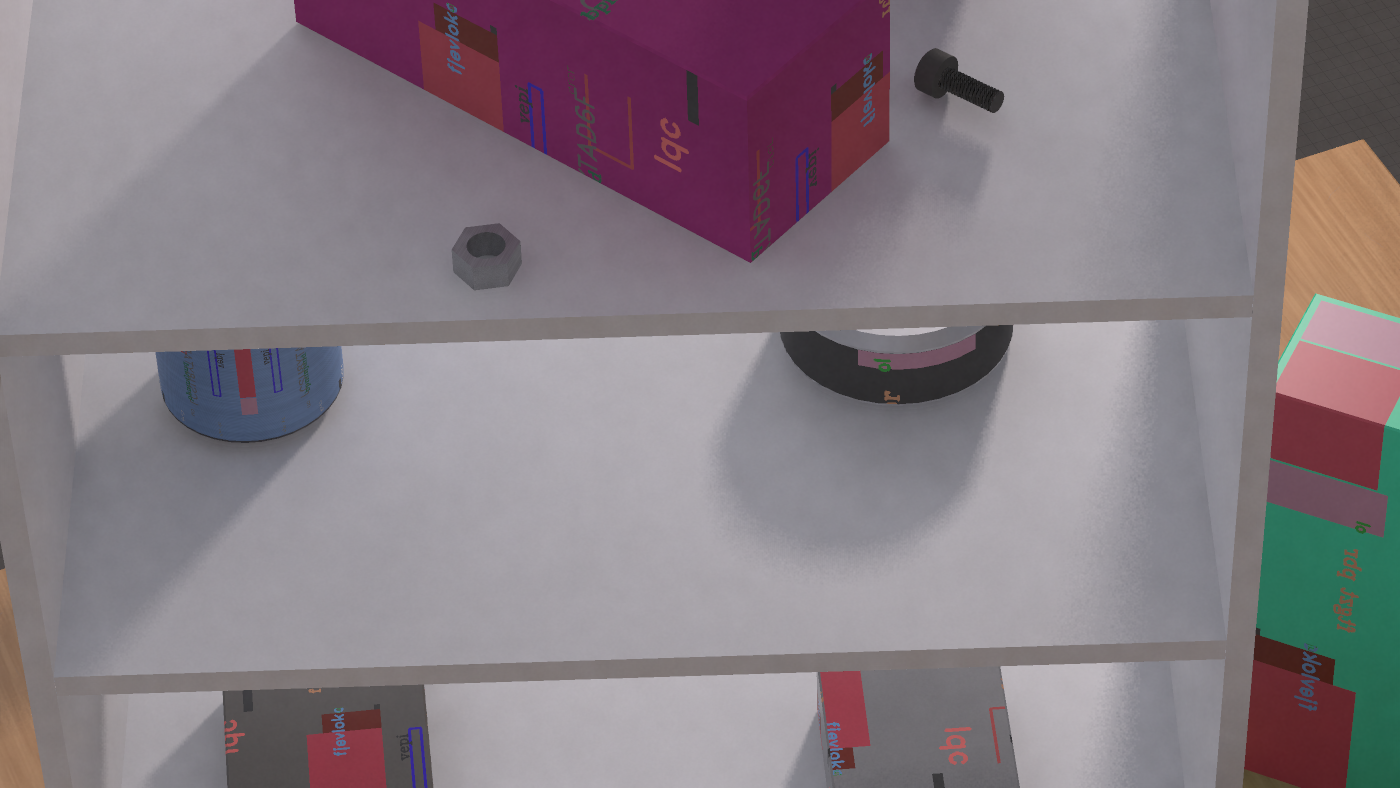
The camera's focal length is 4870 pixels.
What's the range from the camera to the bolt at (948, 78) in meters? It's about 1.61 m away.
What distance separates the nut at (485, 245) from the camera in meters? It's roughly 1.56 m from the lens.
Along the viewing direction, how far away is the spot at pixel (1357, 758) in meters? It's about 2.02 m away.
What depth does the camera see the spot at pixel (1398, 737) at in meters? The camera is 2.00 m from the spot at pixel (1398, 737).
